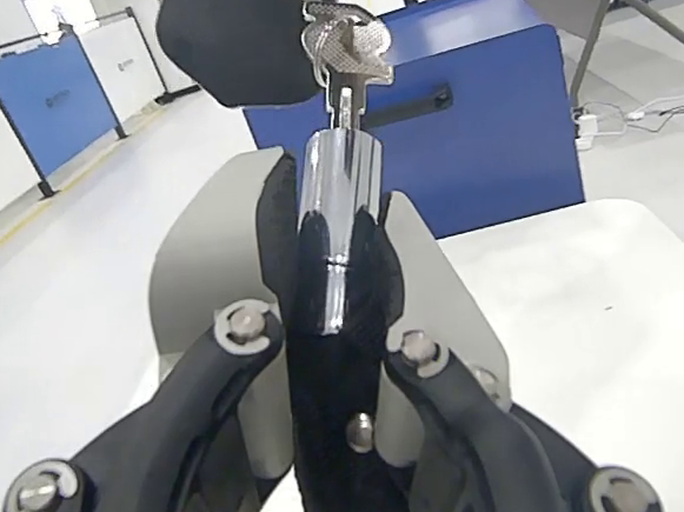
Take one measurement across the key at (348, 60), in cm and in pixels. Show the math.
Actual size ≈ 2.0 cm
Edges: (314, 72), (388, 47)
Size in pixels = √((388 - 314)² + (72 - 47)²) = 78 px
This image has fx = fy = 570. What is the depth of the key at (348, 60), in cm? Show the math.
Distance = focal length × actual size / size in pixels = 570 × 2.0 / 78 = 14.6 cm
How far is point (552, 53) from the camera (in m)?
0.654
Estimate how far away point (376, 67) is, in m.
0.145
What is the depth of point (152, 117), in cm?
607.2
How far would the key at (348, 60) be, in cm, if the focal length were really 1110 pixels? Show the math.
Distance = focal length × actual size / size in pixels = 1110 × 2.0 / 78 = 28.5 cm
